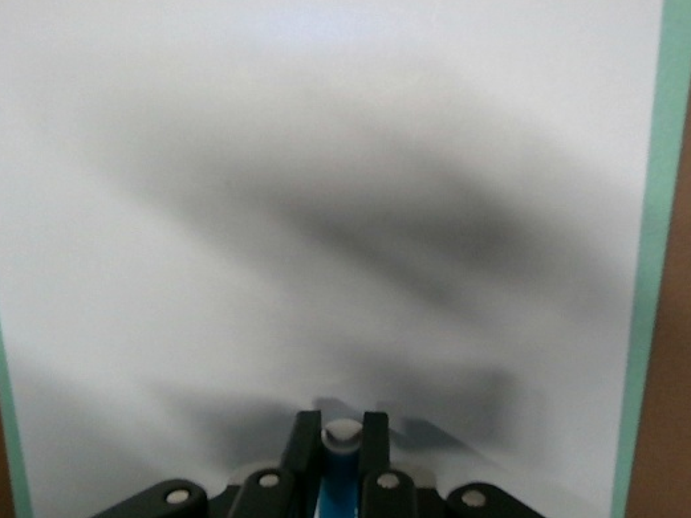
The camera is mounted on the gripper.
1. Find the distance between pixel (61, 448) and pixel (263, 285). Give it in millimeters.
~102 mm
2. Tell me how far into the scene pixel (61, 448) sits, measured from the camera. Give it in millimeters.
~193 mm
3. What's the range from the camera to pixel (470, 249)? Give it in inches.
~6.1 in
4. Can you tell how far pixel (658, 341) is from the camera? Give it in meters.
~0.152 m
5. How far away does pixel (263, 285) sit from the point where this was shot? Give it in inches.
~6.6 in
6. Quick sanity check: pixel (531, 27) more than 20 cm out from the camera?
No
